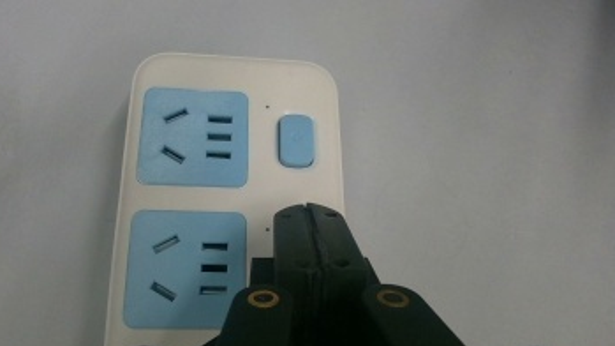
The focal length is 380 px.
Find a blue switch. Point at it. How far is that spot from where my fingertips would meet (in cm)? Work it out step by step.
Where the fingertips would meet: pixel (302, 237), depth ≈ 11.4 cm
Blue switch: pixel (296, 124), depth ≈ 13.0 cm
Forward = object depth - fingertip depth = 13.0 - 11.4 = 1.6 cm
Right of the fingertips ≈ 0.0 cm
Down from the fingertips ≈ -3.7 cm
Distance = √(forward² + right² + down²) = √(1.6² + 0.0² + (-3.7)²) = 4.0 cm
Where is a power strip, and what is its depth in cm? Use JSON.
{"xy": [231, 145], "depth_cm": 12.6}
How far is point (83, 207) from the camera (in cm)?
14.7
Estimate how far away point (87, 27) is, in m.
0.17
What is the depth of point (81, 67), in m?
0.16
